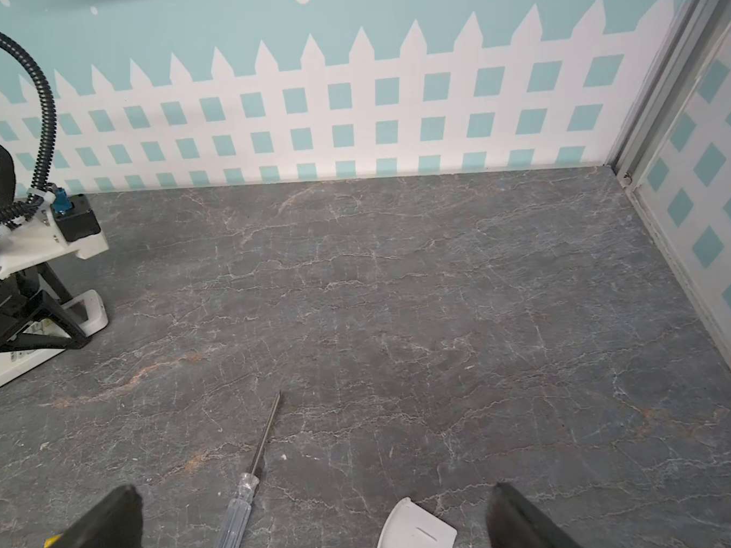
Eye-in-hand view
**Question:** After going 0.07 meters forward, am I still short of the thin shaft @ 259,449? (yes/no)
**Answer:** yes

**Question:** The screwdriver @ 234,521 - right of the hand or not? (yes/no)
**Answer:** no

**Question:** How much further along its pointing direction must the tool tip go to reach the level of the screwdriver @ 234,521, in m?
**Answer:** 0.110 meters.

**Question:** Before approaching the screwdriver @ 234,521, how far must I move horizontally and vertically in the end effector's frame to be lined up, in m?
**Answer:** Move the gripper 0.056 meters to the left and 0.166 meters down.

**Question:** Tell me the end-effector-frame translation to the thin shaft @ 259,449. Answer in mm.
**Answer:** In the gripper frame, the offset from the fingertips to the thin shaft @ 259,449 is 42 millimeters to the left, 147 millimeters down and 155 millimeters forward.

